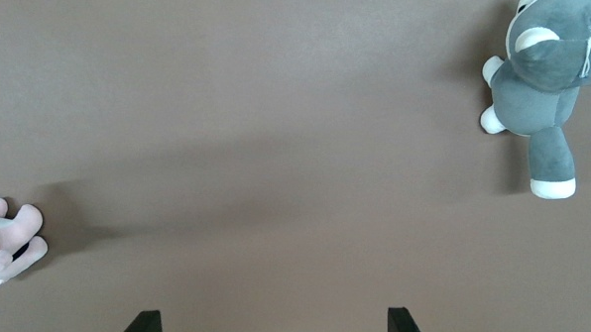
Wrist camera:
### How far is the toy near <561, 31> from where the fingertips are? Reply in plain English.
The gap between the jaw tips and the toy near <561, 31> is about 43.6 centimetres.

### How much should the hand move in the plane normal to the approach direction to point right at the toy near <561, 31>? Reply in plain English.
Aligning the claw with the toy near <561, 31> in the gripper frame takes 29.3 centimetres right and 18.6 centimetres up.

